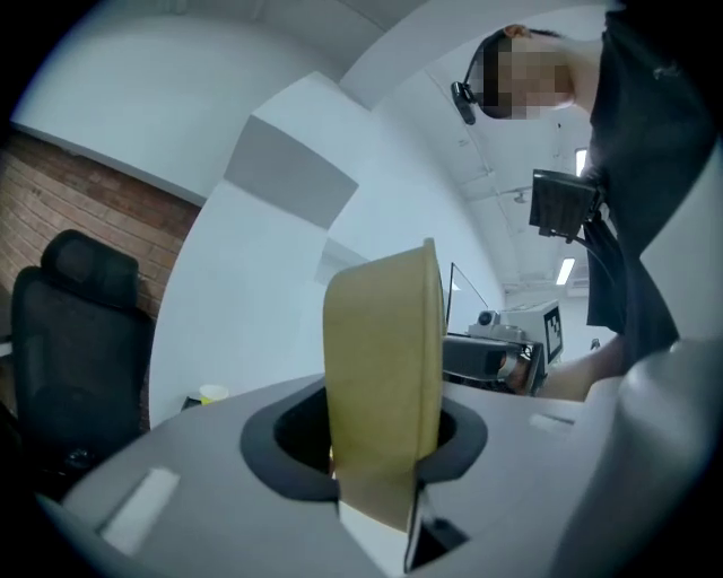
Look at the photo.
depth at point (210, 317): 373mm.
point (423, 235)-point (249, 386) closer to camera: Point (249, 386).
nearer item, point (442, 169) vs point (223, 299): Point (223, 299).
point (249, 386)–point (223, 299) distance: 267mm.
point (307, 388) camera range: 81mm.
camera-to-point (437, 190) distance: 1413mm.
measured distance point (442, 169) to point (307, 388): 2292mm.
